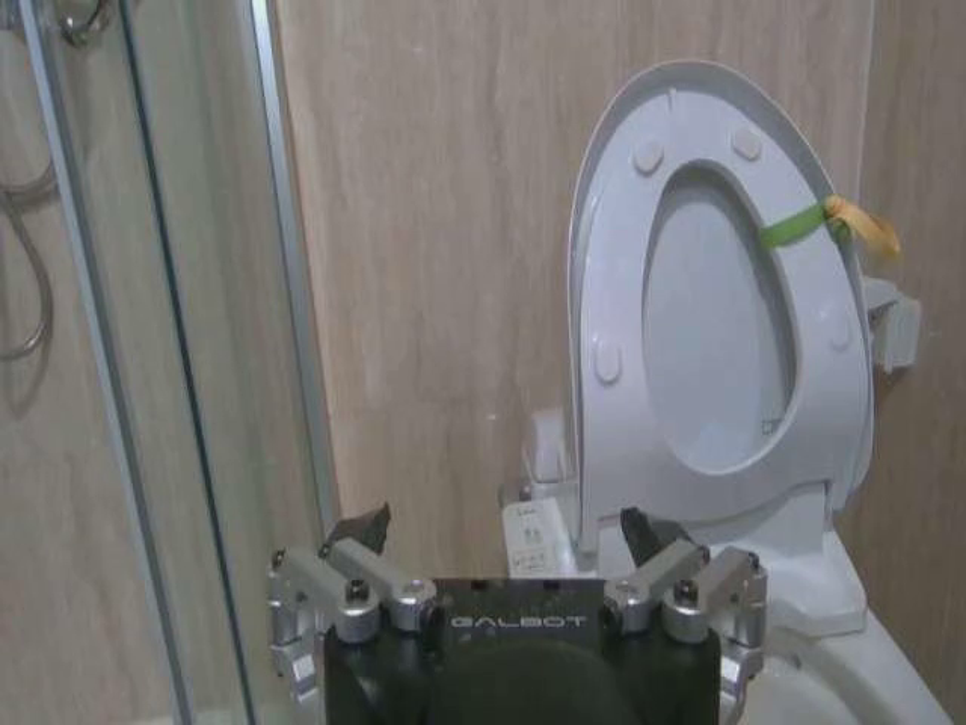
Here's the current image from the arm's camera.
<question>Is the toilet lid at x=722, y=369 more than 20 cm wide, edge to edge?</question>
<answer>yes</answer>
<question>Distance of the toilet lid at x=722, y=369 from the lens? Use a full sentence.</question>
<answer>Looking through the camera, the toilet lid at x=722, y=369 is about 68.8 cm away.</answer>
